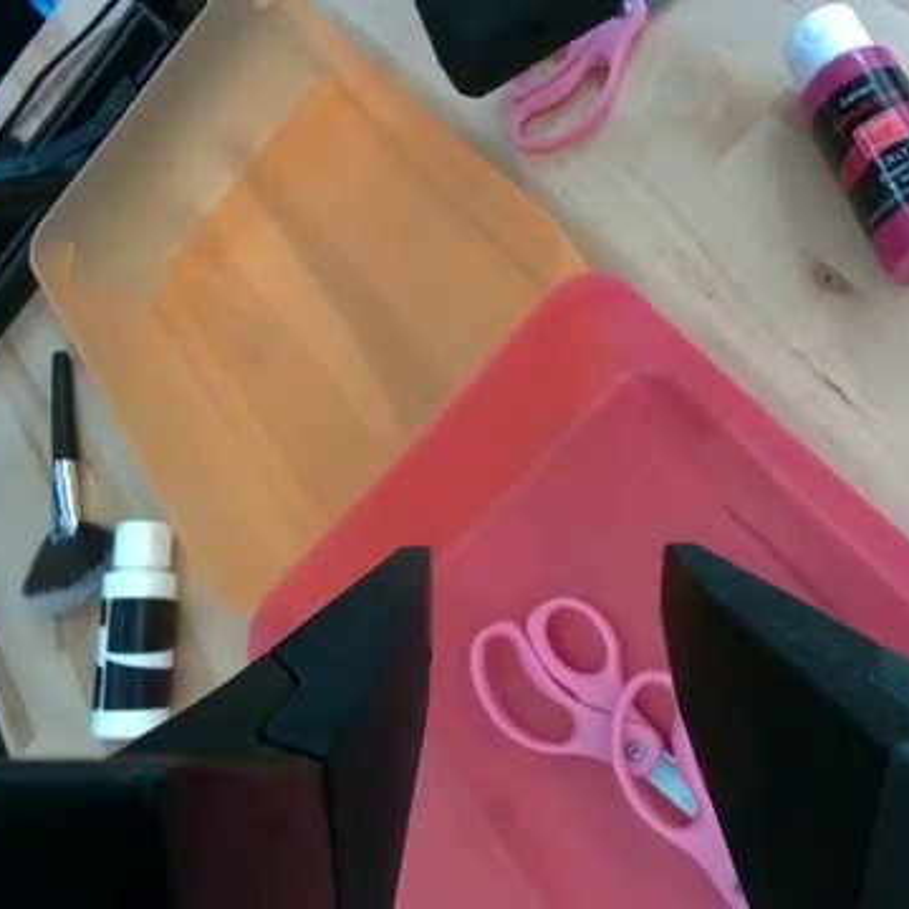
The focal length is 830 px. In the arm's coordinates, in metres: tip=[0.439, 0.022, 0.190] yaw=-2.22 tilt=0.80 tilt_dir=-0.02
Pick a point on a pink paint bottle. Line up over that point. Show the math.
Pink paint bottle: pixel (902, 178)
Going straight down, the gripper lands at: (823, 638)
Offset right in the image ≈ 0.043 m
Offset up in the image ≈ 0.139 m
Image right, in the arm's axes = (cos(yaw), sin(yaw)) = (cos(-2.22), sin(-2.22)) = (-0.605, -0.797)
Image up, in the arm's axes = (-sin(yaw), cos(yaw)) = (0.797, -0.605)
Move = offset right · image right + offset up · image up = 0.043 · (-0.605, -0.797) + 0.139 · (0.797, -0.605) = (0.085, -0.118) m
New position = tip + move = (0.439, 0.022) + (0.085, -0.118) = (0.524, -0.096) m
Length of the move = √(0.085² + (-0.118)²) = 0.145 m
Lined up before the move (within 0.02 m)? 0.145 ≥ 0.02, so no
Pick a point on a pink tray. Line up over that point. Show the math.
Pink tray: pixel (604, 453)
Going straight down, the gripper lands at: (823, 638)
Offset right in the image ≈ -0.070 m
Offset up in the image ≈ 0.070 m
Image right, in the arm's axes = (cos(yaw), sin(yaw)) = (cos(-2.22), sin(-2.22)) = (-0.605, -0.797)
Image up, in the arm's axes = (-sin(yaw), cos(yaw)) = (0.797, -0.605)
Move = offset right · image right + offset up · image up = -0.070 · (-0.605, -0.797) + 0.070 · (0.797, -0.605) = (0.098, 0.013) m
New position = tip + move = (0.439, 0.022) + (0.098, 0.013) = (0.537, 0.035) m
Length of the move = √(0.098² + 0.013²) = 0.099 m
Lined up before the move (within 0.02 m)? 0.099 ≥ 0.02, so no
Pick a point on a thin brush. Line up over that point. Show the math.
Thin brush: pixel (71, 556)
Going straight down, the gripper lands at: (823, 638)
Offset right in the image ≈ -0.362 m
Offset up in the image ≈ 0.045 m
Image right, in the arm's axes = (cos(yaw), sin(yaw)) = (cos(-2.22), sin(-2.22)) = (-0.605, -0.797)
Image up, in the arm's axes = (-sin(yaw), cos(yaw)) = (0.797, -0.605)
Move = offset right · image right + offset up · image up = -0.362 · (-0.605, -0.797) + 0.045 · (0.797, -0.605) = (0.255, 0.261) m
New position = tip + move = (0.439, 0.022) + (0.255, 0.261) = (0.694, 0.283) m
Length of the move = √(0.255² + 0.261²) = 0.365 m
Lined up before the move (within 0.02 m)? 0.365 ≥ 0.02, so no
